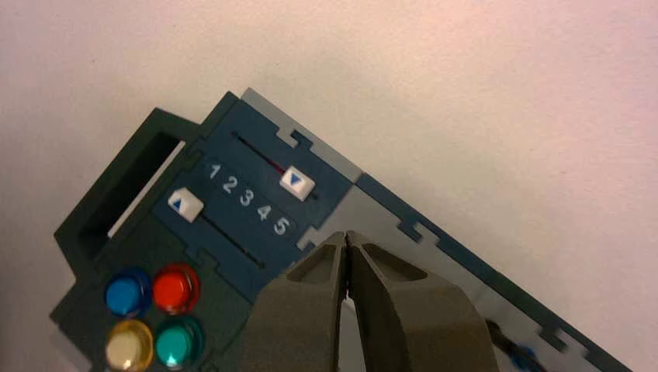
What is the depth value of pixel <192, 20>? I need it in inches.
Its depth is about 13.3 inches.
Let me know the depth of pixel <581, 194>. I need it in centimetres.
Roughly 27.3 centimetres.
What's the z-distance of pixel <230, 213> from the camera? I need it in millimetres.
Approximately 217 millimetres.
